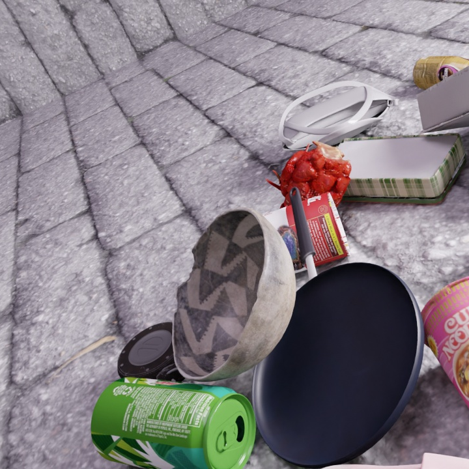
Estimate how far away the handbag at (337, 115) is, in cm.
97.2
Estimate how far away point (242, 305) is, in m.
0.571
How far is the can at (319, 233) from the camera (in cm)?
76.3
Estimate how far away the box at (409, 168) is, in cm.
86.4
